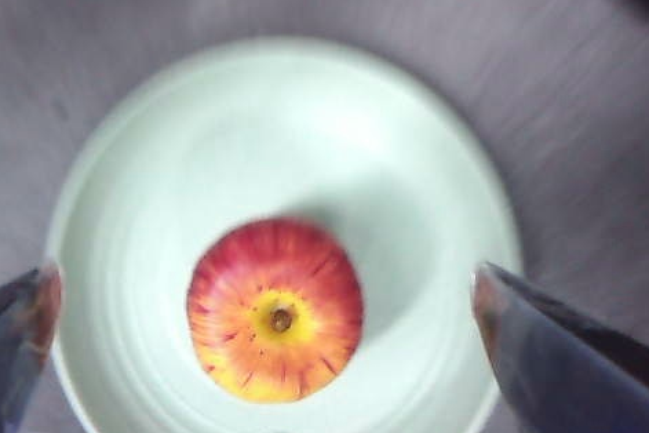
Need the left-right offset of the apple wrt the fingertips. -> Right: 0.1 inches.
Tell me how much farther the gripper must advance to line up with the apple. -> 2.7 inches.
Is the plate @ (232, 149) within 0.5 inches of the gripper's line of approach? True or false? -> False.
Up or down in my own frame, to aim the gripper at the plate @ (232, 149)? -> Down.
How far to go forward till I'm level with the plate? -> 6.0 inches.
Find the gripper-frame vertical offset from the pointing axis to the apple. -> Down: 2.2 inches.
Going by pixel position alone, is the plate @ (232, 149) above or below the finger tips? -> Above.
